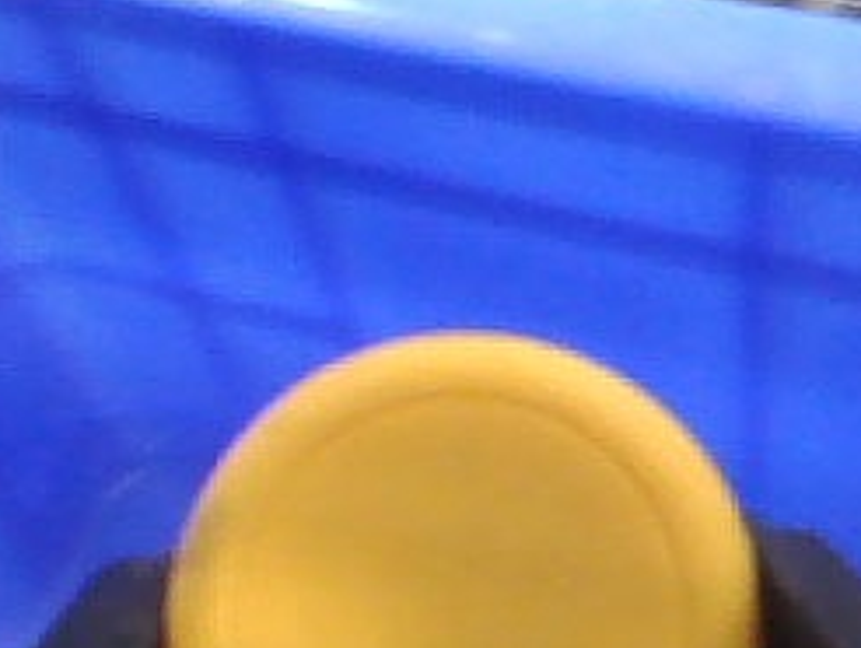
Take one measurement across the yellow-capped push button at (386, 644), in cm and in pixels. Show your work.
True span ≈ 3.3 cm
Opposite edges: (169, 644), (754, 644)
Span in the image = 754 - 169 = 585 px
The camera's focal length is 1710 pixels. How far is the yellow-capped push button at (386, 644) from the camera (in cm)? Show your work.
Depth = focal length × true span / span in the image = 1710 × 3.3 / 585 = 9.6 cm
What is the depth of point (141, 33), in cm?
20.6
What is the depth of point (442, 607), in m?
0.102
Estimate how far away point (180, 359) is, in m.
0.290
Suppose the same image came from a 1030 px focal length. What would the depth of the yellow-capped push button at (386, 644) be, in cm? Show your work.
Depth = focal length × true span / span in the image = 1030 × 3.3 / 585 = 5.8 cm
